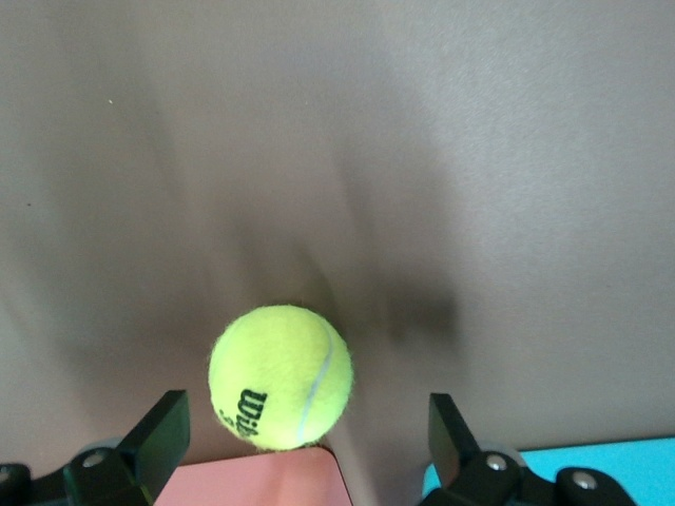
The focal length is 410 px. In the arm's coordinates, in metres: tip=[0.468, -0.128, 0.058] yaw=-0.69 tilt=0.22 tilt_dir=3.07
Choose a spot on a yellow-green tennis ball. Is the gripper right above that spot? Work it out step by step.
Yellow-green tennis ball: pixel (281, 374)
Going straight down, the gripper lands at: (316, 395)
Gap right in the picture ≈ -0.015 m
Gap up in the picture ≈ 0.010 m
Picture right, in the arm's axes = (cos(yaw), sin(yaw)) = (cos(-0.69), sin(-0.69)) = (0.771, -0.637)
Picture up, in the arm's axes = (-sin(yaw), cos(yaw)) = (0.637, 0.771)
Move = gap right × picture right + gap up × picture up = -0.015 × (0.771, -0.637) + 0.010 × (0.637, 0.771) = (-0.005, 0.017) m
Goal = tip + move = (0.468, -0.128) + (-0.005, 0.017) = (0.463, -0.111) m
Length of the move = √((-0.005)² + 0.017²) = 0.018 m
Lined up (within 0.02 m)? 0.018 < 0.02, so yes
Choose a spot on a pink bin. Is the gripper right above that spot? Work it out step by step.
Pink bin: pixel (264, 483)
Going straight down, the gripper lands at: (316, 395)
Gap right in the picture ≈ -0.036 m
Gap up in the picture ≈ -0.071 m
Picture right, in the arm's axes = (cos(yaw), sin(yaw)) = (cos(-0.69), sin(-0.69)) = (0.771, -0.637)
Picture up, in the arm's axes = (-sin(yaw), cos(yaw)) = (0.637, 0.771)
Move = gap right × picture right + gap up × picture up = -0.036 × (0.771, -0.637) + (-0.071) × (0.637, 0.771) = (-0.073, -0.032) m
Goal = tip + move = (0.468, -0.128) + (-0.073, -0.032) = (0.395, -0.160) m
Length of the move = √((-0.073)² + (-0.032)²) = 0.080 m
Lined up (within 0.02 m)? 0.080 ≥ 0.02, so no
